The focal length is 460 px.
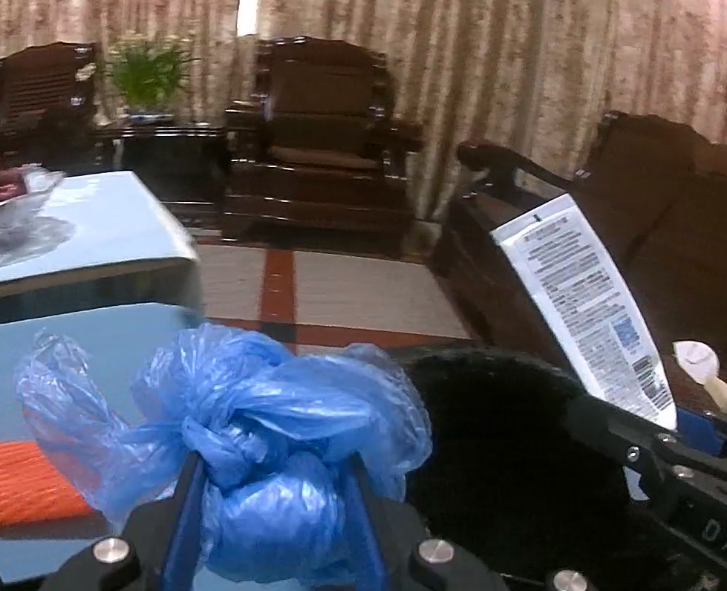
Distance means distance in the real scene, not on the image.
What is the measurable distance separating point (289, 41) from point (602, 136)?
5.456 feet

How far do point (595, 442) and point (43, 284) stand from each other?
581 millimetres

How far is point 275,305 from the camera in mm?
1509

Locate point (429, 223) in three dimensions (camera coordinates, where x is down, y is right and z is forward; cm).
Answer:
(-45.1, 41.7, 281.1)

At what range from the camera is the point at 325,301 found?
63.16 inches

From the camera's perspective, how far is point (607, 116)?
5.904 ft

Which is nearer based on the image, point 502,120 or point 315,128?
point 315,128

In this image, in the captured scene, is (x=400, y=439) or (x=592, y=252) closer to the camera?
(x=400, y=439)

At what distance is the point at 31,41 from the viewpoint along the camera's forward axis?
192.3 centimetres

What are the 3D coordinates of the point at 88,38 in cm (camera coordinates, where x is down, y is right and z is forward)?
(-158.2, -147.7, 201.3)

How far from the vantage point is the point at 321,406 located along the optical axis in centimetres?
11.6

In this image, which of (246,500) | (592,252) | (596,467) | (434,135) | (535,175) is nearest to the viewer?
(246,500)

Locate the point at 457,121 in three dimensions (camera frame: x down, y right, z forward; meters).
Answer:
(-1.074, 0.606, 2.655)

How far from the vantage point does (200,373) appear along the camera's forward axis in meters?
0.122

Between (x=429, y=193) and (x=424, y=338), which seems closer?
(x=424, y=338)

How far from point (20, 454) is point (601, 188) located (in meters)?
2.021

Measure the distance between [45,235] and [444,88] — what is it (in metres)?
2.500

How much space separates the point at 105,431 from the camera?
0.126 metres

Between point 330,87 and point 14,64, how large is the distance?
1878 mm

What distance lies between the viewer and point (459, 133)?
8.806 ft

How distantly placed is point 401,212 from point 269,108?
3.074 feet

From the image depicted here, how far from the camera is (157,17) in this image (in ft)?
6.797

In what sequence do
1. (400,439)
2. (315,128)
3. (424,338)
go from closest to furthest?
1. (400,439)
2. (424,338)
3. (315,128)
